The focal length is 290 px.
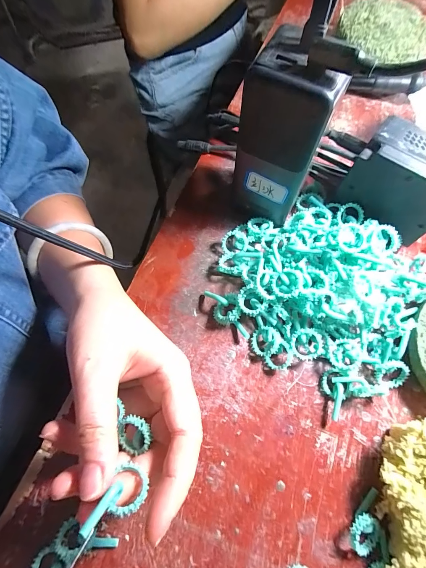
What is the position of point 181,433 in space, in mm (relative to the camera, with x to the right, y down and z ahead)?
(-17, 80, 158)

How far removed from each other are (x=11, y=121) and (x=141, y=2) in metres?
0.286

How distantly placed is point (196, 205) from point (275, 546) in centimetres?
27.4

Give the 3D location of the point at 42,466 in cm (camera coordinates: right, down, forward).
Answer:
(-11.8, 12.7, 20.4)

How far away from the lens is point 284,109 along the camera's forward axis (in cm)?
17.9

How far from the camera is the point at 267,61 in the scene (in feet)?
0.531

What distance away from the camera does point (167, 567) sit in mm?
184

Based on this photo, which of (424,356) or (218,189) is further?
(218,189)

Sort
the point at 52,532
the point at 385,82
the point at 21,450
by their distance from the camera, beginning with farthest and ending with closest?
the point at 21,450 → the point at 385,82 → the point at 52,532

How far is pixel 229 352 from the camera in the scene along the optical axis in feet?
0.766

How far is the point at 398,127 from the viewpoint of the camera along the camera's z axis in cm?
22.5

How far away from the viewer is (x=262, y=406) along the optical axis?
0.220 meters

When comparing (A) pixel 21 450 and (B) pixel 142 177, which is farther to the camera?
(B) pixel 142 177

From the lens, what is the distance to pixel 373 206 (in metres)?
0.251

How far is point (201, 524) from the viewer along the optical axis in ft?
0.630

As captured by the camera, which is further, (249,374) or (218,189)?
(218,189)

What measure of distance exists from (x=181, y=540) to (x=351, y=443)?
132 mm

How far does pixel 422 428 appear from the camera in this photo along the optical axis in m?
0.184

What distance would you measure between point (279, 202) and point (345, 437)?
18.5cm

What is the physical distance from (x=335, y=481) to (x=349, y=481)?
0.010m

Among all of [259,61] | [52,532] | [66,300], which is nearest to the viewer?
[259,61]

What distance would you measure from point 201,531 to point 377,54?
47.4 centimetres

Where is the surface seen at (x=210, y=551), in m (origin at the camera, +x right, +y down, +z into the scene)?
(-0.001, 0.170, 0.187)
